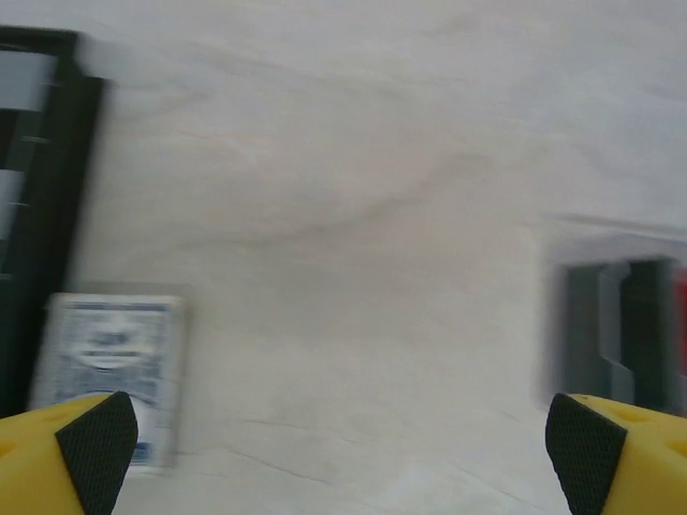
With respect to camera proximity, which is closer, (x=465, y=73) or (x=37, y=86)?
(x=37, y=86)

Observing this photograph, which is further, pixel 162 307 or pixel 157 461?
pixel 162 307

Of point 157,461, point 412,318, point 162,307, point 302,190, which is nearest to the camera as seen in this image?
point 157,461

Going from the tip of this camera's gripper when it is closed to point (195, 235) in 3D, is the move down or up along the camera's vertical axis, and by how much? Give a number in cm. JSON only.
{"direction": "up", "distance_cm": 5.0}

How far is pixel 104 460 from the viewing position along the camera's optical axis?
82 millimetres

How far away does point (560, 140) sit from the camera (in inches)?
12.80

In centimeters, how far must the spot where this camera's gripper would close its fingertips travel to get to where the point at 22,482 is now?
5.7

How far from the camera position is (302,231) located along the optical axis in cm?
27.5

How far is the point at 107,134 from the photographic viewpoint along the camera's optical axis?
285 mm

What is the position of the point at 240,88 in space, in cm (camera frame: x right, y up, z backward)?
(-7.1, 12.6, -31.0)

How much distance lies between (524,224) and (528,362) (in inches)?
3.76

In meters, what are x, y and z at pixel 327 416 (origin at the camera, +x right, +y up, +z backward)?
(-0.005, -0.089, -0.238)

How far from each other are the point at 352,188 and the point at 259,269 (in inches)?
3.36

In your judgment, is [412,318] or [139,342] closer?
[139,342]

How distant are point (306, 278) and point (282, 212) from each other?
0.05 meters

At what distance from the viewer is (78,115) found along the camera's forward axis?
26.1 centimetres

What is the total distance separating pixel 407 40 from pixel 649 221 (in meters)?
0.23

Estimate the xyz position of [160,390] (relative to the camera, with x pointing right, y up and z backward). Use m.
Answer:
(-0.091, -0.067, -0.215)

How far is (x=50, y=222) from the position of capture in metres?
0.23

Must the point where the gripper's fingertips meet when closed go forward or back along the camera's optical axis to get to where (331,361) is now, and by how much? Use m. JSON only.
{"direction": "forward", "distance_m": 0.156}

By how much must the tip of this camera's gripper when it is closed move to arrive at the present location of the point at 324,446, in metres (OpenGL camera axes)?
(-0.008, -0.069, -0.139)

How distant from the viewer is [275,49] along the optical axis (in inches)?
12.84

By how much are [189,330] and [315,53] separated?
0.758ft

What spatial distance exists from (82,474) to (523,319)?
25.6 centimetres

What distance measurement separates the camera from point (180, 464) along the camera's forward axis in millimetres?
221

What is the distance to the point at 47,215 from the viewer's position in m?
0.23

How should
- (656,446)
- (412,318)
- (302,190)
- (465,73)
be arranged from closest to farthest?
(656,446) < (412,318) < (302,190) < (465,73)
